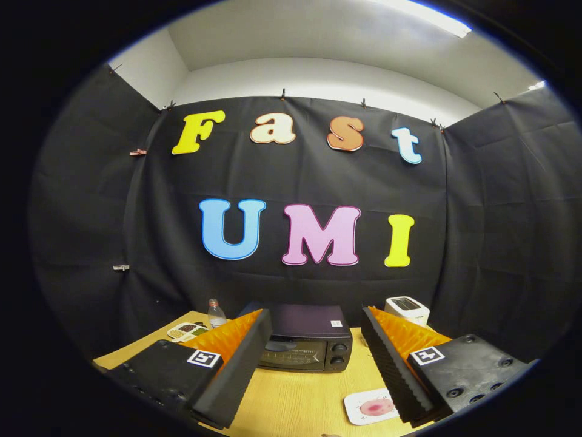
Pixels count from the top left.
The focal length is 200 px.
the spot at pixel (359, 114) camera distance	100.9 centimeters
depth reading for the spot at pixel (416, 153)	97.1 centimeters
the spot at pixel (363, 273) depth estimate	87.9 centimeters
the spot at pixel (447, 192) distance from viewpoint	94.4 centimeters
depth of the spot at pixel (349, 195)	93.6 centimeters
